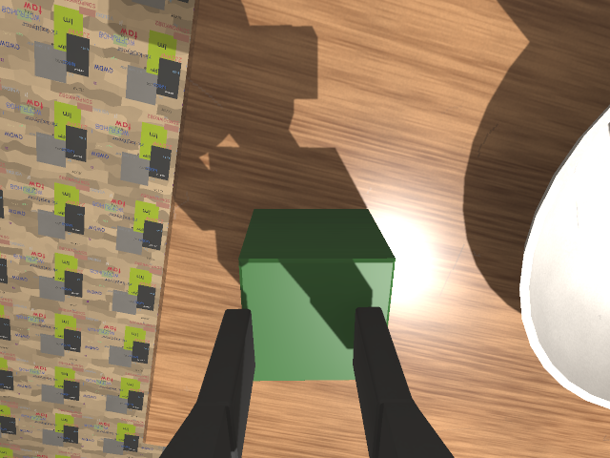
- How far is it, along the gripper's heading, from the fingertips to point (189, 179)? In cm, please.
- 4.7cm.
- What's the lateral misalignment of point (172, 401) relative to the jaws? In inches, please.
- 2.4in left.
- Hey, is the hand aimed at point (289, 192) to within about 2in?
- Yes.
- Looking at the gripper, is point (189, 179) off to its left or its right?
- Left.
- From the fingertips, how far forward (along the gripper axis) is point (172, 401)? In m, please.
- 0.045m.
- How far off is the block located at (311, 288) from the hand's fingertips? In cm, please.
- 1.4cm.
